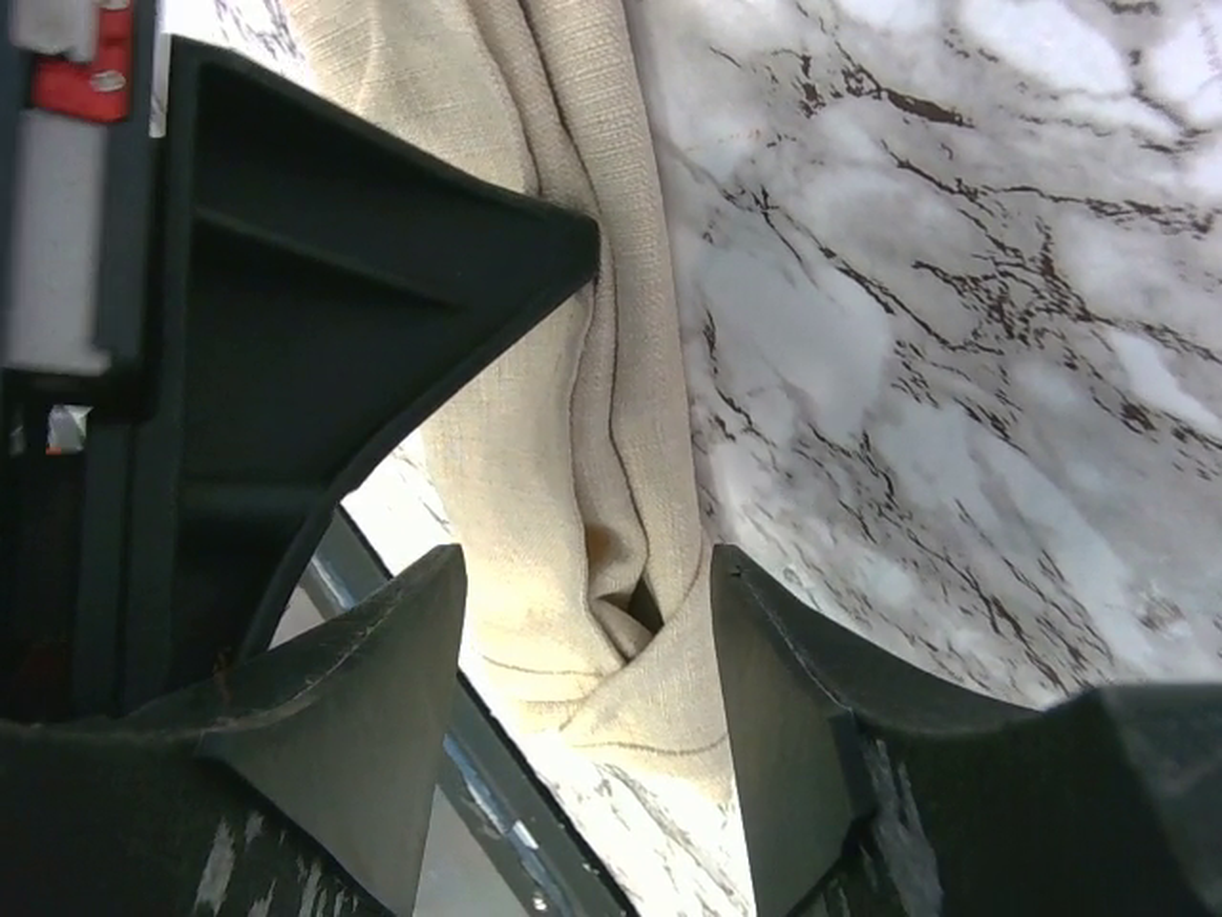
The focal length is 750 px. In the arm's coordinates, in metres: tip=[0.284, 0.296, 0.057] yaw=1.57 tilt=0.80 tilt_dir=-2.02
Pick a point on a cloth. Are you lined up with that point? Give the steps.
Cloth: pixel (558, 457)
Going straight down, the gripper lands at: (693, 489)
Offset right in the picture ≈ -0.027 m
Offset up in the picture ≈ 0.005 m
Picture right, in the arm's axes = (cos(yaw), sin(yaw)) = (cos(1.57), sin(1.57)) = (0.001, 1.000)
Picture up, in the arm's axes = (-sin(yaw), cos(yaw)) = (-1.000, 0.001)
Move = offset right × picture right + offset up × picture up = -0.027 × (0.001, 1.000) + 0.005 × (-1.000, 0.001) = (-0.005, -0.027) m
New position = tip + move = (0.284, 0.296) + (-0.005, -0.027) = (0.279, 0.269) m
Distance to move = √((-0.005)² + (-0.027)²) = 0.027 m
Lined up (within 0.02 m)? 0.027 ≥ 0.02, so no
